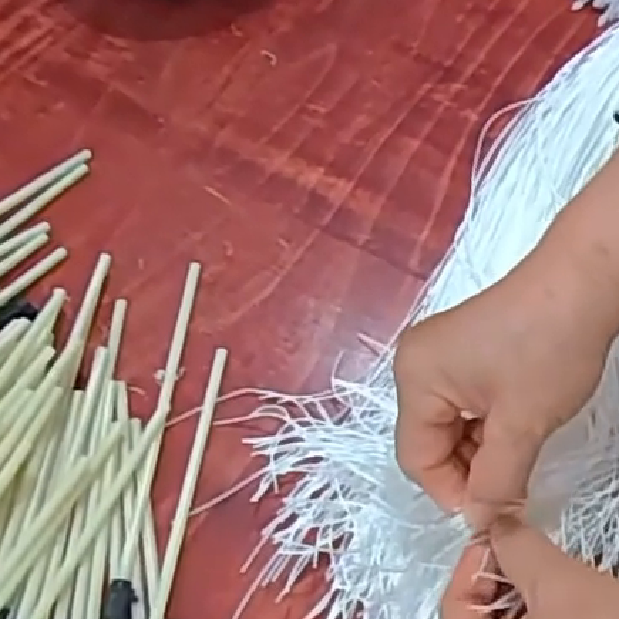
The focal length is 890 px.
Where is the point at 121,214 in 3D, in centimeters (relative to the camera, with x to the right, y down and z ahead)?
(-11.1, -5.8, 55.9)

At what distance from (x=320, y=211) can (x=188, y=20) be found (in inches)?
7.72

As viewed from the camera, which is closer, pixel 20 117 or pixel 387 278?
pixel 387 278

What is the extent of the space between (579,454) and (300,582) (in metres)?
0.15

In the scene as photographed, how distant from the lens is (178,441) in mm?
481

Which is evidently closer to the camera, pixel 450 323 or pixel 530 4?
pixel 450 323

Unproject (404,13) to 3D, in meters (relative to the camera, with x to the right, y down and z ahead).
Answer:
(0.068, -0.211, 0.622)

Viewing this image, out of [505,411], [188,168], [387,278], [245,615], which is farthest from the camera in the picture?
[188,168]

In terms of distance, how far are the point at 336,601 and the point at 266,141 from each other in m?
0.29

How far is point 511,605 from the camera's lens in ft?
1.17

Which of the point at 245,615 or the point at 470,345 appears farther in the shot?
the point at 245,615

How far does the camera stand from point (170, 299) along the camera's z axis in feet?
1.73

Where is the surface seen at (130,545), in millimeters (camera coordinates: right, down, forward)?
(-84, 113, 453)

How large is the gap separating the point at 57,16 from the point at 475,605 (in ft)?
1.62

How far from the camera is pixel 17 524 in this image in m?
0.45

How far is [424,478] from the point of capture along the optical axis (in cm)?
37.6

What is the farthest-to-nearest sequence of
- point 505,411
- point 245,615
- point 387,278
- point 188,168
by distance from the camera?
point 188,168 > point 387,278 > point 245,615 > point 505,411

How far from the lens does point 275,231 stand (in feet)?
1.77

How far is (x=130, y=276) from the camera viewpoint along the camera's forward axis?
0.54m

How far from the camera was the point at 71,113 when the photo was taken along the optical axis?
0.59 meters

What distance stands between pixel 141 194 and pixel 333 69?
0.15 m

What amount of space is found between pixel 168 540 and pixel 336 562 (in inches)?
3.37

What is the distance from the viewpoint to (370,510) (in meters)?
0.42
